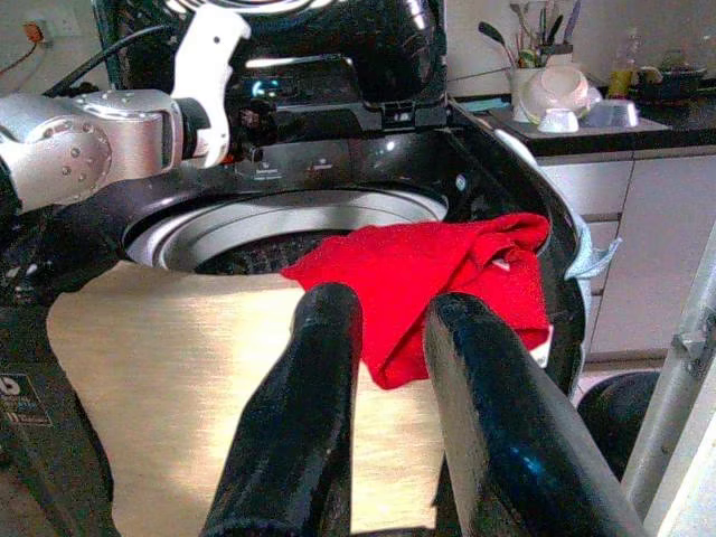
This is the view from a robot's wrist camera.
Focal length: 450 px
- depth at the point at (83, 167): 26.9 cm
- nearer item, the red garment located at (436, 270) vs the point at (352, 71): the red garment located at (436, 270)
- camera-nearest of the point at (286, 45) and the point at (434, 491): the point at (434, 491)
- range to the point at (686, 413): 35.4 cm
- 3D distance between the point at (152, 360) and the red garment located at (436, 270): 24.3 cm
